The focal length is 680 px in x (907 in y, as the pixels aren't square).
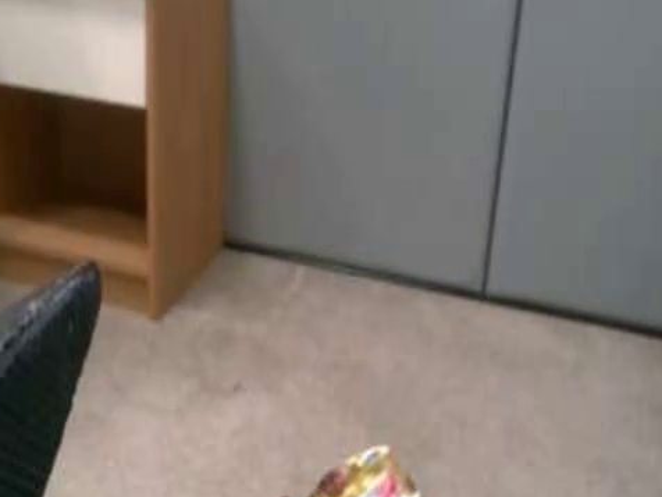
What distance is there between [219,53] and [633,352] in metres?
0.818

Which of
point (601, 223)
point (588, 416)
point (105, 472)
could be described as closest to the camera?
point (105, 472)

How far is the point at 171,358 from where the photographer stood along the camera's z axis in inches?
39.66

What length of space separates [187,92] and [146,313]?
28.3 cm

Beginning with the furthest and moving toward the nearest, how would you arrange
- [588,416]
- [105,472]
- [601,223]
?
1. [601,223]
2. [588,416]
3. [105,472]

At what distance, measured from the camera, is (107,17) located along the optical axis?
1.004m

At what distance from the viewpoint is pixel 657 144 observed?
43.90 inches

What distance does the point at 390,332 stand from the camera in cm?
112.1

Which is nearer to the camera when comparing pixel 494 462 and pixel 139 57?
pixel 494 462

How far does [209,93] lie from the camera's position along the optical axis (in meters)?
1.211

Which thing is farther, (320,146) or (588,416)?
(320,146)

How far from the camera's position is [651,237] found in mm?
1150

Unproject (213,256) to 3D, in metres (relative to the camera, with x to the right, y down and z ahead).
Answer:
(-0.225, 0.013, 1.290)

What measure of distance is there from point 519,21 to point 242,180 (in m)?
0.558

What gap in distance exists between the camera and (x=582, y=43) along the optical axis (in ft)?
3.643

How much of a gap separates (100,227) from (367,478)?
0.695 meters

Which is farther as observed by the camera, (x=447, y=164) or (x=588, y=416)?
(x=447, y=164)

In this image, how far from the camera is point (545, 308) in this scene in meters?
1.231

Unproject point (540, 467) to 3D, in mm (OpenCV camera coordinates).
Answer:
(266, 209, 854)

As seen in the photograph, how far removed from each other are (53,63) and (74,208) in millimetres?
324

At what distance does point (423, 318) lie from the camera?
3.816 ft

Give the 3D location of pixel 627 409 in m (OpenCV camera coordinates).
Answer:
(0.432, 0.177, 0.976)

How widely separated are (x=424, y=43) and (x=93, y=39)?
1.784ft
